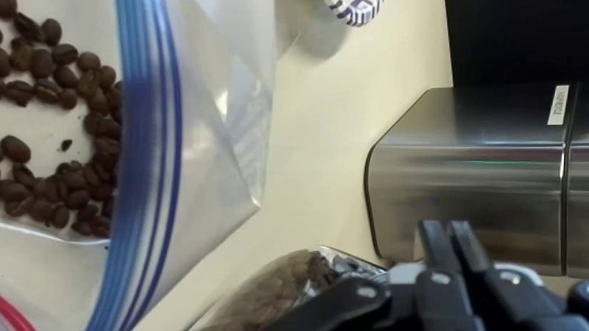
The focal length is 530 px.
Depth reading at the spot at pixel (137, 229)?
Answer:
14.2 centimeters
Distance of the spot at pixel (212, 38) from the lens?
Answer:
18.1 centimeters
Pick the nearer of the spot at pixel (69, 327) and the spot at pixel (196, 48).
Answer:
The spot at pixel (196, 48)
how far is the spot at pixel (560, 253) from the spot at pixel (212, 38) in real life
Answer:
35.4 centimeters
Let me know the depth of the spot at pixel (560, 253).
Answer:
41.1 centimeters
